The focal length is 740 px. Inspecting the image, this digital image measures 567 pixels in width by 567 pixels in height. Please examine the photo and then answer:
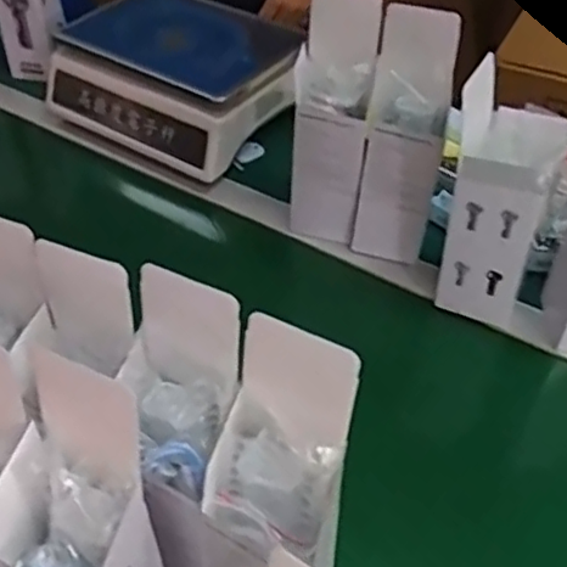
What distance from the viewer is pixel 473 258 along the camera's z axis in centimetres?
68.1

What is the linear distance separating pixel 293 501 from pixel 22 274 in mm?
223

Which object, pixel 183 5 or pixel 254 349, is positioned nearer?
pixel 254 349

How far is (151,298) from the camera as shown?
0.454 meters

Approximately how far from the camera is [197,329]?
1.582ft

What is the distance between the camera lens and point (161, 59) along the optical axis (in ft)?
3.104

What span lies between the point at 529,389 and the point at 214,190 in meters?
0.409

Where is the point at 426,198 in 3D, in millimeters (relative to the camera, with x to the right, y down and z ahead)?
(137, -81, 717)

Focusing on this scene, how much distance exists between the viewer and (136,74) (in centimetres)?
89.5

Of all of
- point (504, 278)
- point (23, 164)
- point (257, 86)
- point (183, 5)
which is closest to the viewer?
point (504, 278)

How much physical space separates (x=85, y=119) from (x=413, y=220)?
43.0 cm

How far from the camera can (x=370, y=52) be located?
701mm

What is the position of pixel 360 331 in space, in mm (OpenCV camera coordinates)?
(89, 56, 865)

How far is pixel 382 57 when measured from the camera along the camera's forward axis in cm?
69.6

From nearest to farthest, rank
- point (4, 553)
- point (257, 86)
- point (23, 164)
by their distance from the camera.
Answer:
point (4, 553) → point (257, 86) → point (23, 164)

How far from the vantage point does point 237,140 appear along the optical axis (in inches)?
33.90

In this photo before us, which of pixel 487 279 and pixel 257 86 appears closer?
pixel 487 279

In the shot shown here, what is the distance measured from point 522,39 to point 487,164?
0.652 meters

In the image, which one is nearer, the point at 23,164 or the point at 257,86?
the point at 257,86

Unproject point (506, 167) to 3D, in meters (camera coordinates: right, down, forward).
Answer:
(0.180, -0.094, 0.604)

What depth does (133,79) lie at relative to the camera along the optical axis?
89.1 centimetres

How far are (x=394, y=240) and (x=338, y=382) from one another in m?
0.374

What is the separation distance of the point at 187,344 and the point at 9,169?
0.899m
